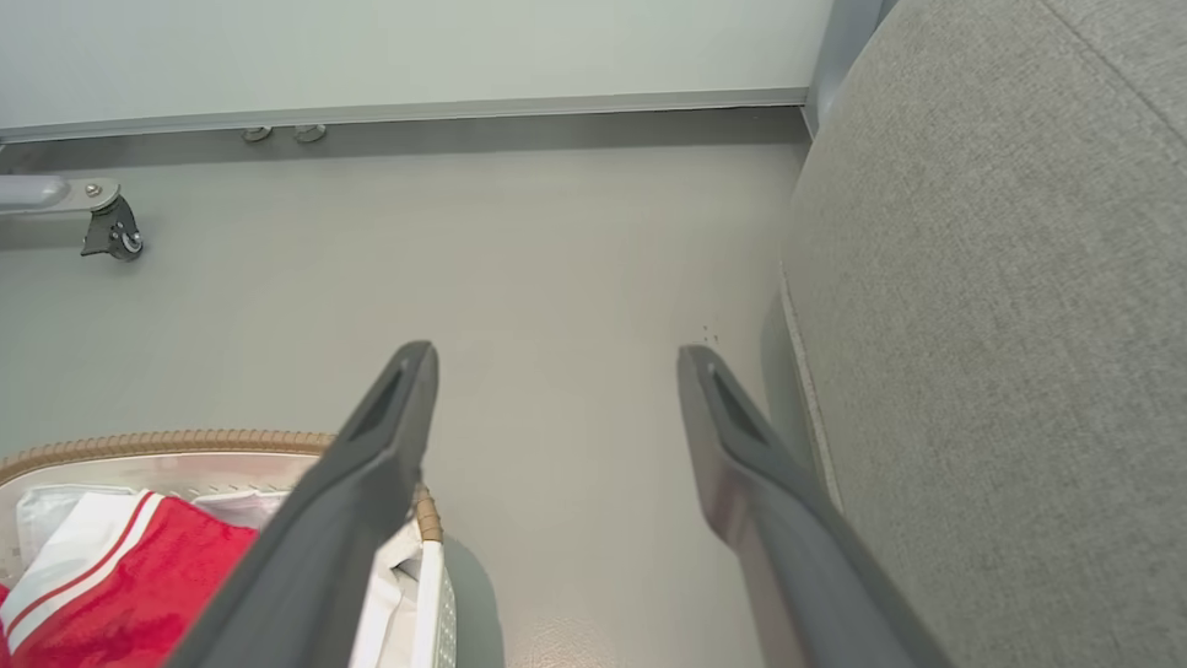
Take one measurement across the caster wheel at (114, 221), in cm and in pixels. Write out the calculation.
True span ≈ 6.3 cm
Endpoints: (111, 255), (118, 196)
Apparent span = √((118 − 111)² + (255 − 196)²) = 59 px
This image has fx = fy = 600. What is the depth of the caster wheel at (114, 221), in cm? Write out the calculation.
Depth = focal length × true span / apparent span = 600 × 6.3 / 59 = 64.1 cm
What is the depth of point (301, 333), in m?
0.562
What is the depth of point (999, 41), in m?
0.221
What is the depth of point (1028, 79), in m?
0.205
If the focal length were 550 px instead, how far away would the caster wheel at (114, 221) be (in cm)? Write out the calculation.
Depth = focal length × true span / apparent span = 550 × 6.3 / 59 = 58.7 cm
